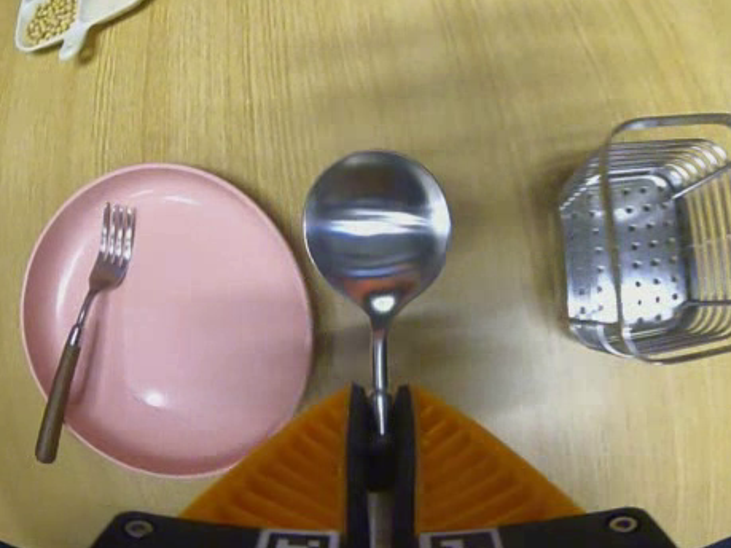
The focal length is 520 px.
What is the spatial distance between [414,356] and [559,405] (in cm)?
8.7

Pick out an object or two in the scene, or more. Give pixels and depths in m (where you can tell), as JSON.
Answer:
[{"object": "fork", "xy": [82, 327], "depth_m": 0.303}, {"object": "metal spoon", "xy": [378, 227], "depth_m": 0.145}, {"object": "wooden table", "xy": [467, 51], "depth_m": 0.285}, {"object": "pink plate", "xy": [195, 340], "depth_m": 0.302}, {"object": "wire cutlery holder", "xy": [679, 239]}]

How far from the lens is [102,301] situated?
12.39 inches

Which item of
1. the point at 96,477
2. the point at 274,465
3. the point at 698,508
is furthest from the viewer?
the point at 96,477

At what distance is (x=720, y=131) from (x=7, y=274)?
20.22 inches

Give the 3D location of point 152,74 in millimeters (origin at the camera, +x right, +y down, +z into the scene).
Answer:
(-157, -158, 327)

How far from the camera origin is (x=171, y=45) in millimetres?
326

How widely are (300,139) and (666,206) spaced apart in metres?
0.22

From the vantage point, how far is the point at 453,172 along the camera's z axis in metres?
0.28

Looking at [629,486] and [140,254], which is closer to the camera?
[629,486]

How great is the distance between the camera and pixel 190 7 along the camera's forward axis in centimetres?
32.5

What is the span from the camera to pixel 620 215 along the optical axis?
260 millimetres

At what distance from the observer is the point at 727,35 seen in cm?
24.8

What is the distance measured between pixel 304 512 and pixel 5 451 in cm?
40.4

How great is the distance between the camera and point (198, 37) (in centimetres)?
32.1

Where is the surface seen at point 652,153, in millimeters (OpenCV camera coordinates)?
(145, -64, 229)

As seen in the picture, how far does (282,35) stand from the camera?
0.31 metres
